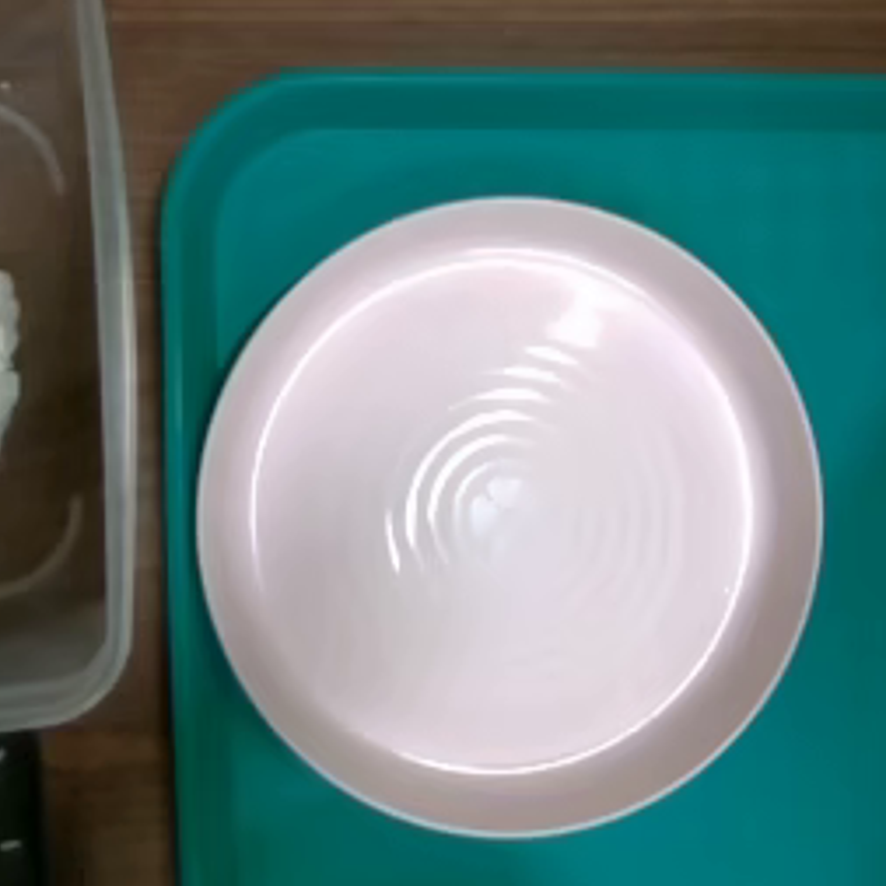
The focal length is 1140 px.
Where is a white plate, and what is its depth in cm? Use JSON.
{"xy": [513, 471], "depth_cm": 34.8}
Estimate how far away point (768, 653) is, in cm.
34.6
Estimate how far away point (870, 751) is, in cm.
36.9
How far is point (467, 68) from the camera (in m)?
0.355
